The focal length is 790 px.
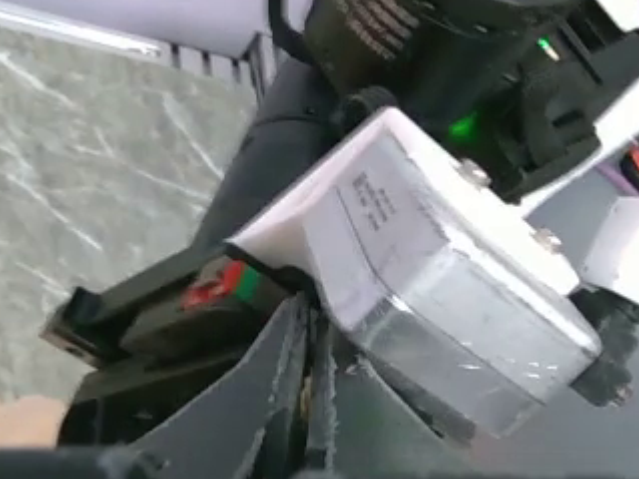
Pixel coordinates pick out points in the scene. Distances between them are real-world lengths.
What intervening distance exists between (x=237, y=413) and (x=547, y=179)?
0.19 m

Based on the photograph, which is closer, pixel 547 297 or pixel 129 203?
pixel 547 297

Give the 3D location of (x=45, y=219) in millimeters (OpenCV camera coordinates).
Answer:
(-188, -14, 545)

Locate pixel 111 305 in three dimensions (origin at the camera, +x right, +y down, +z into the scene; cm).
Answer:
(-5.5, 1.8, 21.2)

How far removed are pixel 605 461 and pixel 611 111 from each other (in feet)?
1.60

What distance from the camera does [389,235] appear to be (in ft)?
0.43

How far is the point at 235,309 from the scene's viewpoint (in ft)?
0.55

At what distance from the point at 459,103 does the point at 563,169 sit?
75 millimetres

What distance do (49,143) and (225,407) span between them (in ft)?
1.73

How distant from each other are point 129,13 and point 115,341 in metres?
0.55

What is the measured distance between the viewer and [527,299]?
12.0 cm

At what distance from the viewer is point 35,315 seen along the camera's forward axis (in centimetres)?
50.7

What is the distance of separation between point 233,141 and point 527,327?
56.5 cm

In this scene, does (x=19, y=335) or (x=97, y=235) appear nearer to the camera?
(x=19, y=335)

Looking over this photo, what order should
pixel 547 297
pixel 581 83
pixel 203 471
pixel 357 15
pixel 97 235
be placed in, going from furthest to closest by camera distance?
pixel 97 235, pixel 581 83, pixel 357 15, pixel 547 297, pixel 203 471

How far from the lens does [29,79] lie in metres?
0.60

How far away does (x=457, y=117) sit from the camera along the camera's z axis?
0.686 ft

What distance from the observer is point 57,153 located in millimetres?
578

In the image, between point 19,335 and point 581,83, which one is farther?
point 19,335

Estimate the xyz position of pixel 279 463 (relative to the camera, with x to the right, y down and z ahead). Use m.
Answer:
(-0.004, 0.022, 0.079)

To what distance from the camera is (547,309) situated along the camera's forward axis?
0.12 metres

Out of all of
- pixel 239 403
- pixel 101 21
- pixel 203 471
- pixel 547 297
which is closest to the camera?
pixel 203 471

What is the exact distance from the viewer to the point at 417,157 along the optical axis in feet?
0.46
